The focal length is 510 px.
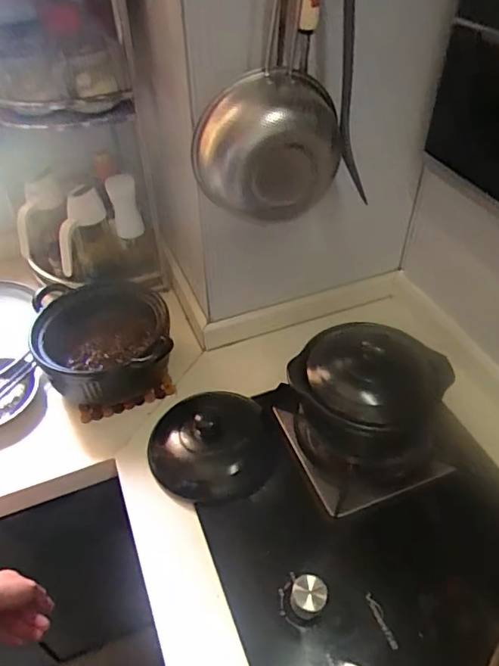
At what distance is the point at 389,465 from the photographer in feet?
2.11

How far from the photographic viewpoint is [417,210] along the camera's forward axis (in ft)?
2.88

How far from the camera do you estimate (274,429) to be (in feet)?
2.48

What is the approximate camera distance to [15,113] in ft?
2.44

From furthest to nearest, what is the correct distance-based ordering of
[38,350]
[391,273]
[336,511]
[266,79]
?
[391,273], [38,350], [336,511], [266,79]

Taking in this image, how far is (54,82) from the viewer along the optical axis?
2.332 ft

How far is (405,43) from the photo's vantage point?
2.210 ft

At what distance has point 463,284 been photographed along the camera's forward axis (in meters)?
0.86

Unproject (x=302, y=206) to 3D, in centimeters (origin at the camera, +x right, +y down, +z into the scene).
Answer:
(6.5, -15.7, 63.7)

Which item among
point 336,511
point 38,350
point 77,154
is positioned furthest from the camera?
point 77,154

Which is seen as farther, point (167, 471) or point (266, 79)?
point (167, 471)

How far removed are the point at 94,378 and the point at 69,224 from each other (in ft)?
1.04

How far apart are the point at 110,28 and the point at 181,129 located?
7.23 inches

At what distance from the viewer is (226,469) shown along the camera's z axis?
0.71m

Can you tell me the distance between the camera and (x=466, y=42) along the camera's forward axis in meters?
0.61

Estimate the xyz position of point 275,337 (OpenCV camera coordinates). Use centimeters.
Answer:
(4.7, 0.9, 92.3)

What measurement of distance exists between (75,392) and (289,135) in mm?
468

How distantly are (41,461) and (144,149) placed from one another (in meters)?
0.54

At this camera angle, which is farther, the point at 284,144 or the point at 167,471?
the point at 167,471

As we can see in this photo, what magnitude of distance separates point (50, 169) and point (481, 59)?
0.70 m

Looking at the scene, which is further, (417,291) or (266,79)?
(417,291)

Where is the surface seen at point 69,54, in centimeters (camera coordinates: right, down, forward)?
(-24.8, -38.3, 70.8)

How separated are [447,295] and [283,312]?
29.1 cm
